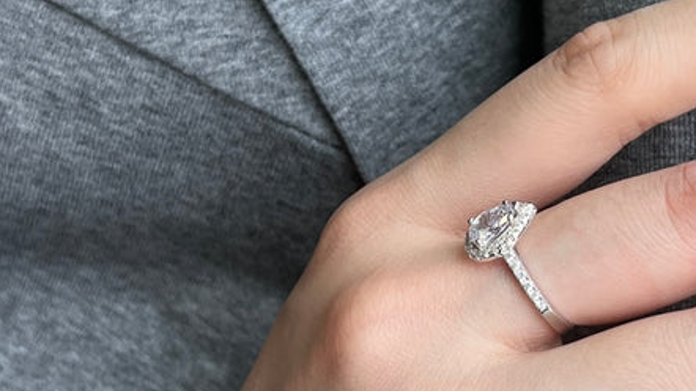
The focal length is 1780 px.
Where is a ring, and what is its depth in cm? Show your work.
Pixel: (503, 248)
Opposite edges: (485, 210), (561, 333)
Apparent size = √((561 - 485)² + (333 - 210)²) = 145 px
True size ≈ 1.9 cm
Depth = focal length × true size / apparent size = 1780 × 1.9 / 145 = 23.3 cm
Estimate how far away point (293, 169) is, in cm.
28.1
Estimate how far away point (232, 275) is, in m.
0.304
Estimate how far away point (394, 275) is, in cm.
24.0
